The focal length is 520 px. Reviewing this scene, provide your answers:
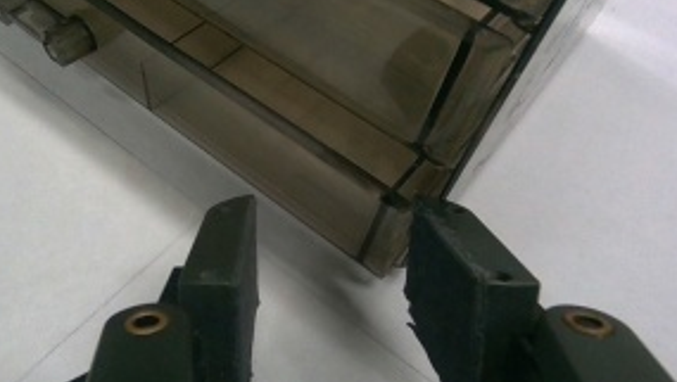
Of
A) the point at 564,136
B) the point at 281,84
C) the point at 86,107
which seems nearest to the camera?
the point at 281,84

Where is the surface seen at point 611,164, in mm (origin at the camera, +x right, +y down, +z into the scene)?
(81, -8, 163)

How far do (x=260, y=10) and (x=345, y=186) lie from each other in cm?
3.6

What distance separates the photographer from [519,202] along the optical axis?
14.9cm

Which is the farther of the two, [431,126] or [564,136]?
[564,136]

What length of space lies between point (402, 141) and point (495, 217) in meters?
0.06

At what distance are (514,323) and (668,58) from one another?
0.17m

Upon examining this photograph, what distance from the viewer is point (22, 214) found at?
0.12 m

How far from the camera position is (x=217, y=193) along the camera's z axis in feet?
0.43

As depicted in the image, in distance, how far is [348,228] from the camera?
0.10 metres

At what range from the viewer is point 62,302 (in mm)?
110

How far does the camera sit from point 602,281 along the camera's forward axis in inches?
5.46

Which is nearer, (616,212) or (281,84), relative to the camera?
(281,84)

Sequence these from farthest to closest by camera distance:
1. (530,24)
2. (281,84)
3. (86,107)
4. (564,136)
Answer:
1. (564,136)
2. (86,107)
3. (281,84)
4. (530,24)

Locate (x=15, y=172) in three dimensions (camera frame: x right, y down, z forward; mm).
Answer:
(-85, -5, 127)

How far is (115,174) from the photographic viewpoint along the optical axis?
0.13 meters

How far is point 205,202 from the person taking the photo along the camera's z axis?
129 mm

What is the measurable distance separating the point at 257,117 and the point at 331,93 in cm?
1.5

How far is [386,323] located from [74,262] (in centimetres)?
7.5

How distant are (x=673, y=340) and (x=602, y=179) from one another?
0.159ft

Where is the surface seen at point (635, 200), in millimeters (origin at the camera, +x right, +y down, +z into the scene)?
(85, 3, 157)

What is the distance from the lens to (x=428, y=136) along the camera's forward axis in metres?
0.09

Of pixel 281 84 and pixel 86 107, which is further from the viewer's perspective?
pixel 86 107
